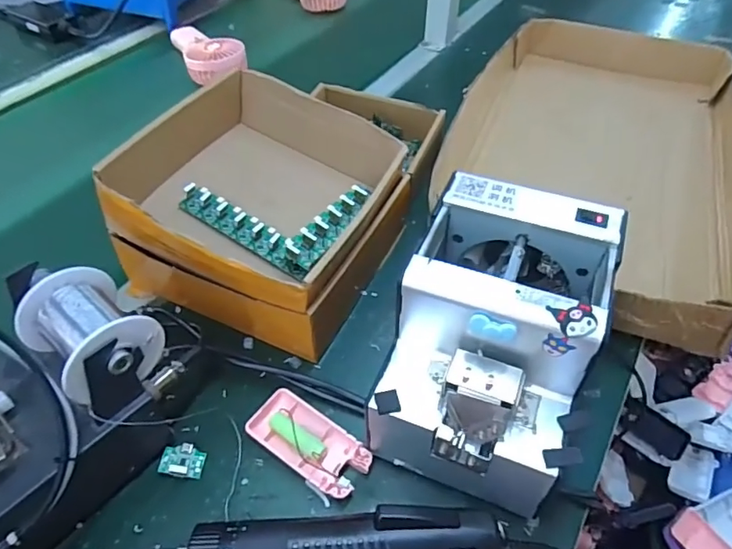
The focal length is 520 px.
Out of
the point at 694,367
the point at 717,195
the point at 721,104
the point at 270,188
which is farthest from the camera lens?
the point at 694,367

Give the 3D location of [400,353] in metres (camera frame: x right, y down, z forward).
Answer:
(0.024, 0.056, 0.368)

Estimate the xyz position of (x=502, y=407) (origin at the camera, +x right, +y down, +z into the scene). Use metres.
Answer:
(0.083, 0.081, 0.319)

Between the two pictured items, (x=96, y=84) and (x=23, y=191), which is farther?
(x=96, y=84)

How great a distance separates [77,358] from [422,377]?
0.212 m

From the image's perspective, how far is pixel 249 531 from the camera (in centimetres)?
33.4

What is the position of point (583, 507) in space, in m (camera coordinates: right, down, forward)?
(0.159, 0.171, 0.383)

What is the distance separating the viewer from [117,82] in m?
0.843

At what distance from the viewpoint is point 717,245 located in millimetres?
549

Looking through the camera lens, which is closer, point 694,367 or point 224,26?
point 694,367

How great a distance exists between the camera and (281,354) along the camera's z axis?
0.461 meters

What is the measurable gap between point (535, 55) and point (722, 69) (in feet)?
0.821

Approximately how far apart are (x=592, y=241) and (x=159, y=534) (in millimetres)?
360

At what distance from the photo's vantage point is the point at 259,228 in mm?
468

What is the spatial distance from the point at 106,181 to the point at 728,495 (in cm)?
77.2

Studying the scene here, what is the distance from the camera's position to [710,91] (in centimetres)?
72.1

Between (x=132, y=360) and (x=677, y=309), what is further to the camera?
(x=677, y=309)

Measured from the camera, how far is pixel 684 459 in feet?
2.321

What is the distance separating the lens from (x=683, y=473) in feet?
2.284

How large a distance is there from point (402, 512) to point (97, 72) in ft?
2.649

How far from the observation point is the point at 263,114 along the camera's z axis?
0.558m

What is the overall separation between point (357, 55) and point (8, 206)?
1.893 feet

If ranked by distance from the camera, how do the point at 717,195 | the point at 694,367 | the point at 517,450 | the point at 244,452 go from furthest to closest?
1. the point at 694,367
2. the point at 717,195
3. the point at 244,452
4. the point at 517,450
